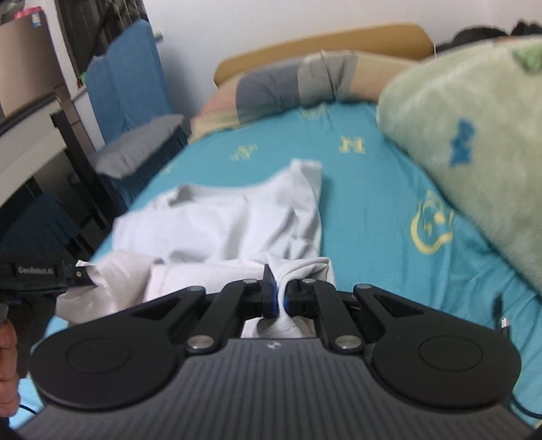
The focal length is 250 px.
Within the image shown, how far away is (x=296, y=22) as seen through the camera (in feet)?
2.332

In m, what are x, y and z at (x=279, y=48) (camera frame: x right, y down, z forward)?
(0.013, -0.597, 0.749)

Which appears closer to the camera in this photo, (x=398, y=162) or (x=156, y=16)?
(x=398, y=162)

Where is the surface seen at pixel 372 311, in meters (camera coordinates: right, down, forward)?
(0.031, 0.030, 0.071)

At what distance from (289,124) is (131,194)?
579 mm

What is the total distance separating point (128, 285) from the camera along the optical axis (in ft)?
0.497

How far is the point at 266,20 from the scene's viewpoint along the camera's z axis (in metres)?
0.733

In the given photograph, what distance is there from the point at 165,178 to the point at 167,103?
22.38 inches

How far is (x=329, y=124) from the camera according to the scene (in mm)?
465

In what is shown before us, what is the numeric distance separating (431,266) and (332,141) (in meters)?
0.291

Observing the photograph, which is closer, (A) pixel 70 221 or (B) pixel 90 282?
(B) pixel 90 282

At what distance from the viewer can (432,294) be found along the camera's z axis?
0.548ft

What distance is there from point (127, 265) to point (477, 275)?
289mm

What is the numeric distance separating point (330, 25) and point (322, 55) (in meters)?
0.321

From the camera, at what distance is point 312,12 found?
66.8 centimetres

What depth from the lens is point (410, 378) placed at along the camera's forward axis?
4.2 centimetres

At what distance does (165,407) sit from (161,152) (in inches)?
36.17

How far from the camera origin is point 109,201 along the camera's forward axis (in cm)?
72.8

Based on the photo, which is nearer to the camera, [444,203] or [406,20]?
[444,203]

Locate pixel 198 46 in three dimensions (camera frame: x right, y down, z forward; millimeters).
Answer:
(-331, -731, 869)

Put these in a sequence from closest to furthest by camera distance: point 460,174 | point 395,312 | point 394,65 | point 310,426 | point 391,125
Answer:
point 310,426
point 395,312
point 460,174
point 391,125
point 394,65

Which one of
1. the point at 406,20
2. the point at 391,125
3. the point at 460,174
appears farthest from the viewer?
the point at 406,20

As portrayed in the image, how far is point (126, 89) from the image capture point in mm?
894
